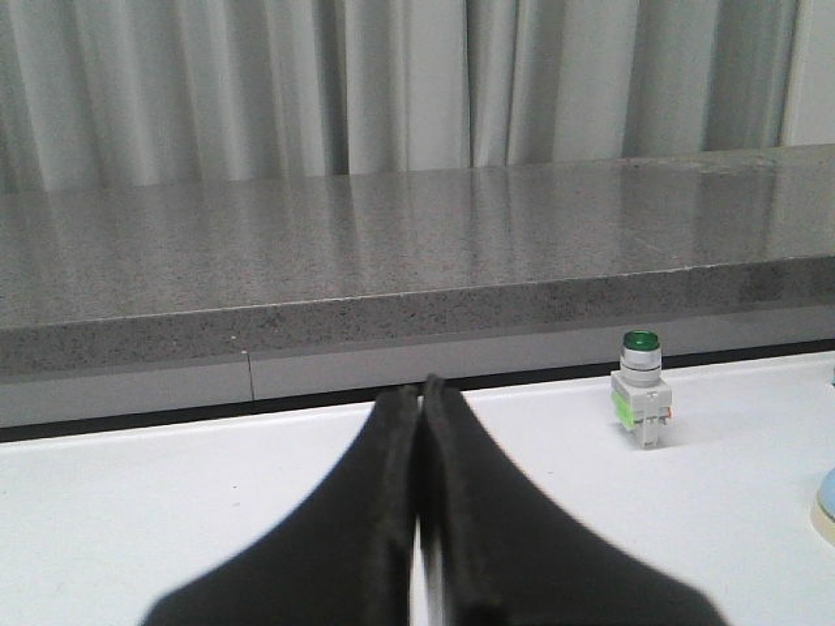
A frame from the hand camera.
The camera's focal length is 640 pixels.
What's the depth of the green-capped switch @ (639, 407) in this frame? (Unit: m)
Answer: 0.449
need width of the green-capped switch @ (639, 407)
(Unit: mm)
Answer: 39
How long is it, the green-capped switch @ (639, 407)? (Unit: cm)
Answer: 8.5
